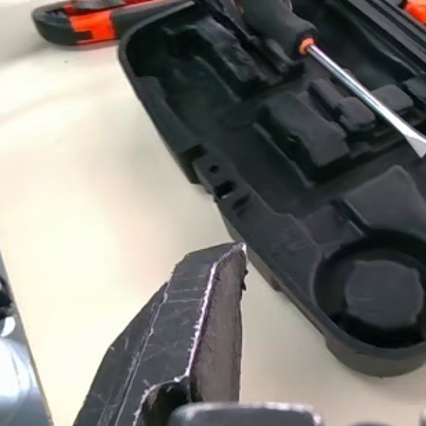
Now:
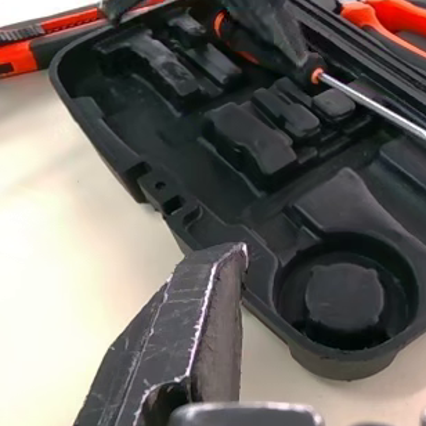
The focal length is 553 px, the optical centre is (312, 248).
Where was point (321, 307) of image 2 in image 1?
[360, 302]
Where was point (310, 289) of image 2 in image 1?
[351, 284]
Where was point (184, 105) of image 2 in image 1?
[243, 91]
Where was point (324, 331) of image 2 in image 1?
[361, 326]
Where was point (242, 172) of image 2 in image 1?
[294, 161]
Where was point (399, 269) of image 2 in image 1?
out of view
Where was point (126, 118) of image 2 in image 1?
[187, 99]
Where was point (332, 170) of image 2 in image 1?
[383, 167]
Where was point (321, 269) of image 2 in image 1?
[363, 264]
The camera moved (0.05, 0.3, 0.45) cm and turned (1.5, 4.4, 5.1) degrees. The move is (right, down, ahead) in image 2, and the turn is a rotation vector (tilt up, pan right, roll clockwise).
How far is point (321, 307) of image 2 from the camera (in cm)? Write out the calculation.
In image 1: (360, 302)
Lens distortion: small
Corrected for the turn = (360, 302) rotated by (-1.5, -4.4, -5.1) degrees = (323, 314)
Disparity in y = 314 - 307 = 7 px, too small to triangulate
Depth by eye ≈ 21.6 cm
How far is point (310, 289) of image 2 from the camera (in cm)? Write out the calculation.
In image 1: (351, 284)
Lens distortion: small
Corrected for the turn = (351, 284) rotated by (-1.5, -4.4, -5.1) degrees = (312, 297)
Disparity in y = 297 - 289 = 8 px, too small to triangulate
Depth by eye ≈ 22.1 cm
